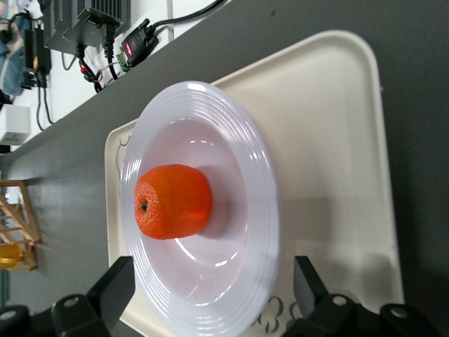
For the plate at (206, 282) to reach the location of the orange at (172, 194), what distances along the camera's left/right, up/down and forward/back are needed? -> left 2.6 centimeters; up 8.5 centimeters; back 3.0 centimeters
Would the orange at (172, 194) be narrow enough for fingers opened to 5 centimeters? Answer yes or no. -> no
